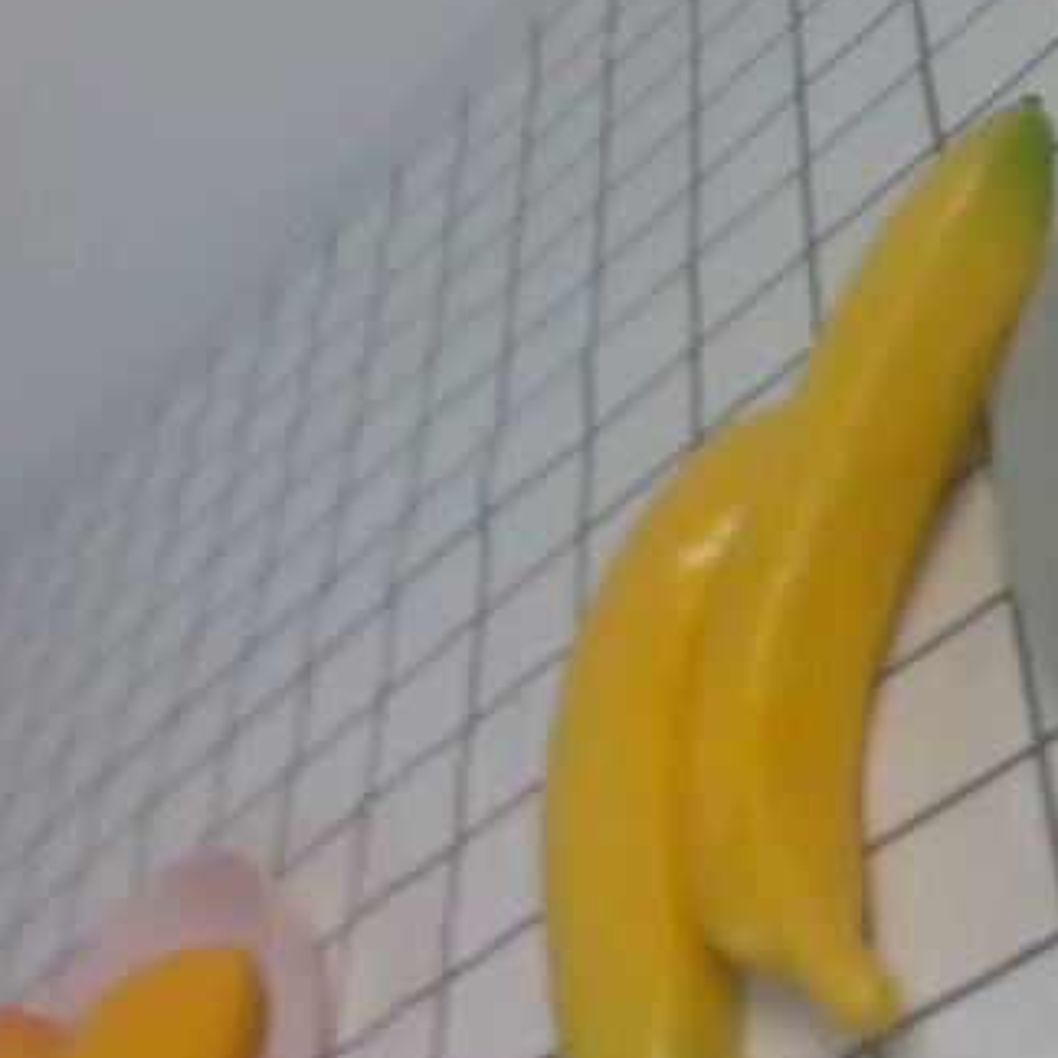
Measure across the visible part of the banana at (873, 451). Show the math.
Actual size: about 16.6 cm
Edges: (771, 971), (929, 168)
Apparent size = sqrt((929 - 771)^2 + (971 - 168)^2) = 818 px
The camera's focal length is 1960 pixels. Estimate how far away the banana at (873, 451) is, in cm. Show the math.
Depth = focal length * actual size / apparent size = 1960 * 16.6 / 818 = 39.8 cm
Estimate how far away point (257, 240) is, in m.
0.878
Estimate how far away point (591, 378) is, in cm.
58.9
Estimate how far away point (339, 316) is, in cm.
79.8
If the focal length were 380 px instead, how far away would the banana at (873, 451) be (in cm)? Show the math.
Depth = focal length * actual size / apparent size = 380 * 16.6 / 818 = 7.7 cm
